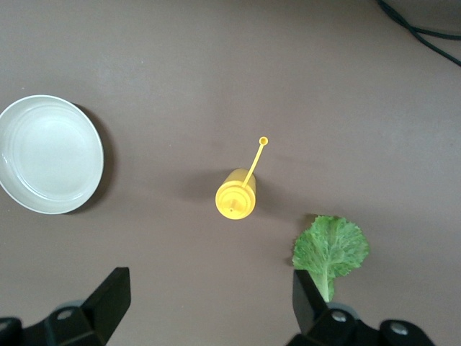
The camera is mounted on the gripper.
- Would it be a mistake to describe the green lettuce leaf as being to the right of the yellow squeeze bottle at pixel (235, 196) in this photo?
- No
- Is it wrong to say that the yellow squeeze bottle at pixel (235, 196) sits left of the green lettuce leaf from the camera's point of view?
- No
